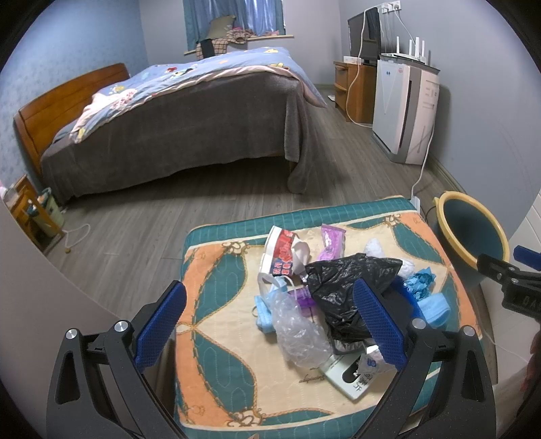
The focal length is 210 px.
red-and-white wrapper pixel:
(x=280, y=253)
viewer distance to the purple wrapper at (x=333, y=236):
36.6 cm
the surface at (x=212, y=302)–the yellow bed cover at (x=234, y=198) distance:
No yellow bed cover in view
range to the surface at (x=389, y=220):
38.7 cm
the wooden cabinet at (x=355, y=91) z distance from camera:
124.7 cm
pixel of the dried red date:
No dried red date in this image
